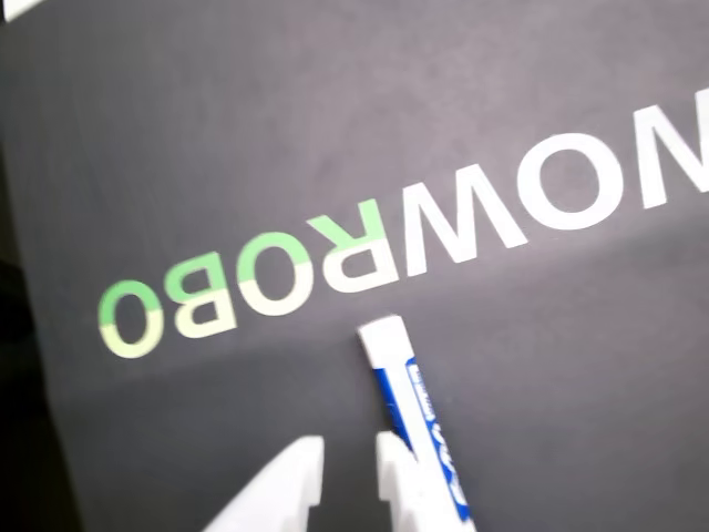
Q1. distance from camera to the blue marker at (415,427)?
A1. 15.7 cm

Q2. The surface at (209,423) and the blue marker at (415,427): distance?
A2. 10.6 cm

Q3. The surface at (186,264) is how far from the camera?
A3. 20.0 cm

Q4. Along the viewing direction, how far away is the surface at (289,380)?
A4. 18.6 cm

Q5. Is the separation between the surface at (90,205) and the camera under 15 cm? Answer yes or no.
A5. No

